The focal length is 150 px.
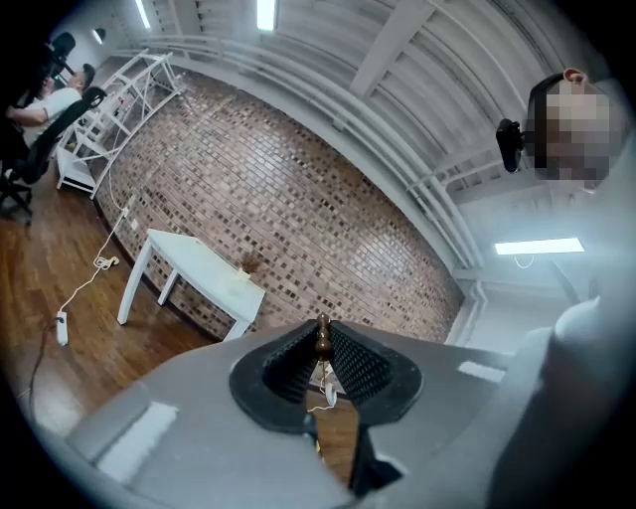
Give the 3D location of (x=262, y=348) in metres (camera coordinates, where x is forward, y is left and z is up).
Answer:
(0.062, 0.027, -0.046)

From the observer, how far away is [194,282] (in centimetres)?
63.9

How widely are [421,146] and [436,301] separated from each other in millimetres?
2188

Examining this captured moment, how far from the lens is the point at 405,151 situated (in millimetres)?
1171

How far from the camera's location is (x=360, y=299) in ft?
5.061

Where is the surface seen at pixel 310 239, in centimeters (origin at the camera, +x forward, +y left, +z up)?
(140.5, 8.4, 12.4)

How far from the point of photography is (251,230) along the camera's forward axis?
1.264 meters

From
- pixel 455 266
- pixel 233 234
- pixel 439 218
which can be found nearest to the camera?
pixel 233 234

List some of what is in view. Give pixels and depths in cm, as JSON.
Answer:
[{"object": "spoon", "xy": [320, 336], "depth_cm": 9.7}]

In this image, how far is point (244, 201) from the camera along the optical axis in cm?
124.4

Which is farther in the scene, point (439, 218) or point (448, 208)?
point (439, 218)

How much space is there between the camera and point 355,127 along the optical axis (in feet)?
4.221

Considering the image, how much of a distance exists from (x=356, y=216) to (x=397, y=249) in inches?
26.50

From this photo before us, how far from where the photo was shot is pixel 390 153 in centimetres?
127.2

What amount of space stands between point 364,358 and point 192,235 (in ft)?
5.188

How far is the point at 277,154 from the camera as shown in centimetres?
131.8

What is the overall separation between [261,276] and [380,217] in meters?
1.402

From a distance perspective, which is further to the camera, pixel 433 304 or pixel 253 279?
pixel 433 304
